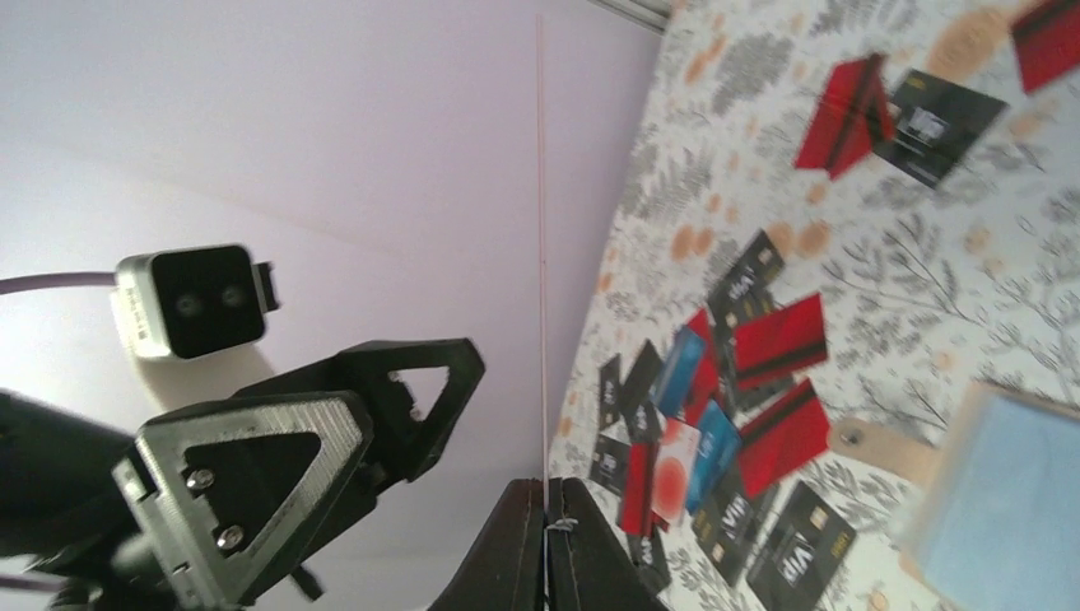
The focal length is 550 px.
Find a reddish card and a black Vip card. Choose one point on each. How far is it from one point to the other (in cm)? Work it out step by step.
Reddish card: pixel (1047, 28), depth ≈ 28.6 cm
Black Vip card: pixel (811, 537), depth ≈ 33.8 cm
Offset across the image ≈ 30.6 cm
Depth offset = 33.8 - 28.6 = 5.2 cm
Distance = √(offset across the image² + depth offset²) = √(30.6² + 5.2²) = 31.0 cm
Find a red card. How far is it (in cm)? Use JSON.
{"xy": [781, 346], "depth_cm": 40.6}
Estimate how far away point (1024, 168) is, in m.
0.278
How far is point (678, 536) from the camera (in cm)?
46.3
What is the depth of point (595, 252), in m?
0.809
